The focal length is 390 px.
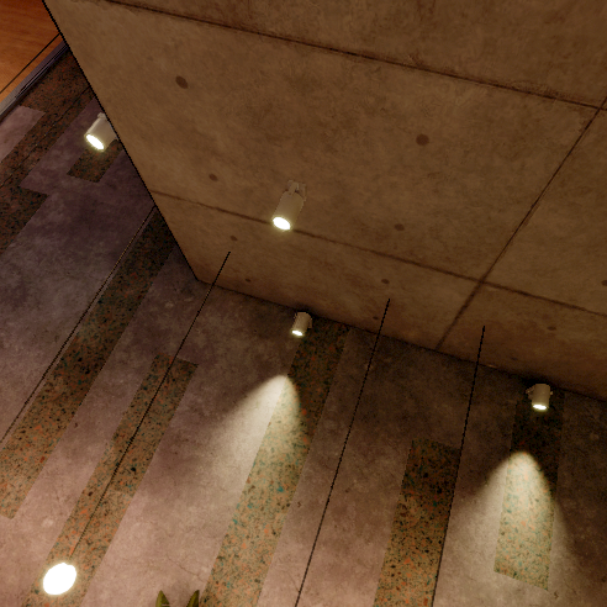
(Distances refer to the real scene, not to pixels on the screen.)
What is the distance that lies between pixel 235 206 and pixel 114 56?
4.01 ft

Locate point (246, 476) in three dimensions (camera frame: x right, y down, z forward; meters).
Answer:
(-0.57, 1.77, 3.90)

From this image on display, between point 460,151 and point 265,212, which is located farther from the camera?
point 265,212

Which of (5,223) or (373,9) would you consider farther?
(5,223)

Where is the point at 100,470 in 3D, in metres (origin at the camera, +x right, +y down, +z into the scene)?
(-2.04, 1.71, 4.02)

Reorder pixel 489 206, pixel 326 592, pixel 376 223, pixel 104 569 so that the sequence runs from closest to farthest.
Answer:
pixel 489 206, pixel 376 223, pixel 326 592, pixel 104 569

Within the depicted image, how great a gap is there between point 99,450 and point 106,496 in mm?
471

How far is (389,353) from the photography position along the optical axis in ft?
14.6

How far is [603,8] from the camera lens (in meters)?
1.54

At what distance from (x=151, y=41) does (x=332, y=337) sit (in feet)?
10.2

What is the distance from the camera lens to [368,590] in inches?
132

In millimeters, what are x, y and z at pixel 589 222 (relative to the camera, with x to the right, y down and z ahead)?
(1725, -480, 2310)

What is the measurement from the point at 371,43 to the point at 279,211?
1.14 meters

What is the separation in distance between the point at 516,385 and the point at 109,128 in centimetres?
458

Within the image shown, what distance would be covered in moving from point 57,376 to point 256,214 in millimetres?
3016

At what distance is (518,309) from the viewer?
3232 mm

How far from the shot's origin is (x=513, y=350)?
12.5 ft

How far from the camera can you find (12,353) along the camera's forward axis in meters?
4.71

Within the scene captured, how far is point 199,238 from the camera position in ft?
13.6

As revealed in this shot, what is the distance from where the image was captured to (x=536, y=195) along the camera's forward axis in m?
2.30

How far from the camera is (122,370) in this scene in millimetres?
4536

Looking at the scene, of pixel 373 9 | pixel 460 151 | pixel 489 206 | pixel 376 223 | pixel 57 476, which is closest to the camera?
pixel 373 9

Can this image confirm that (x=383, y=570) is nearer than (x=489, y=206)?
No
